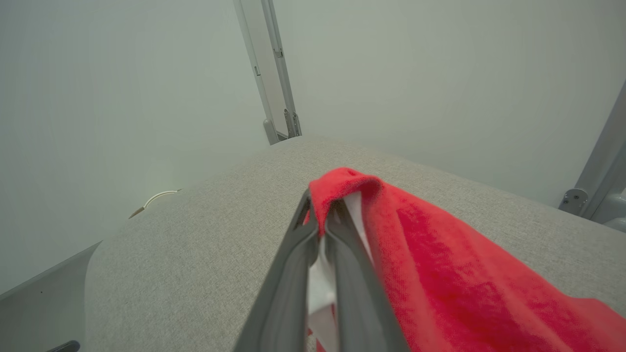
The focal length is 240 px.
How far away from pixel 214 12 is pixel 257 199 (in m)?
0.750

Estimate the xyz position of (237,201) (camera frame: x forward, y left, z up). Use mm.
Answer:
(381, 119, -42)

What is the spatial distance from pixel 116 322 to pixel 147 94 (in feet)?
2.381

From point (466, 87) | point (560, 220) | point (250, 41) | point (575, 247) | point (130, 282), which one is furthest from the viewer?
point (250, 41)

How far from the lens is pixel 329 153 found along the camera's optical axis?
0.471m

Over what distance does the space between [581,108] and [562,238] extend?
1.060 feet

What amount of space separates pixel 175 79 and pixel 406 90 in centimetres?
72.7

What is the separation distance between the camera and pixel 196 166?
940mm

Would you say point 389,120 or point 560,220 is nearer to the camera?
point 560,220

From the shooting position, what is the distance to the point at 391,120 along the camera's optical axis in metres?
0.719

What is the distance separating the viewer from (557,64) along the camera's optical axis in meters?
0.397

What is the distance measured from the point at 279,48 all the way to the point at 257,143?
39.8 cm

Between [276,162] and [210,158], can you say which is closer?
[276,162]

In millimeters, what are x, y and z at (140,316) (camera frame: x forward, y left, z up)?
(256, 190, -156)

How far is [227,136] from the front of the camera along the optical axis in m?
0.974

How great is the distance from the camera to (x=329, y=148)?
0.495 meters

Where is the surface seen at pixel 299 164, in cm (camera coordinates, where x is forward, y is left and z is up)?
(44.8, 2.5, 1.9)

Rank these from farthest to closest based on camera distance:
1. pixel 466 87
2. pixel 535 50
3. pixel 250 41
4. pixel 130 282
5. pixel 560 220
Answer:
pixel 250 41 → pixel 466 87 → pixel 535 50 → pixel 130 282 → pixel 560 220

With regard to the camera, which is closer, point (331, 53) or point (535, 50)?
point (535, 50)

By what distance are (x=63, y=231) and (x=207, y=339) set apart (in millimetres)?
893

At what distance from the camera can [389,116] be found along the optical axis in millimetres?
720

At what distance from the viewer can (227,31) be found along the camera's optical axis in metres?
0.830

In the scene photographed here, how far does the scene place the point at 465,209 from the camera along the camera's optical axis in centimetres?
28.7
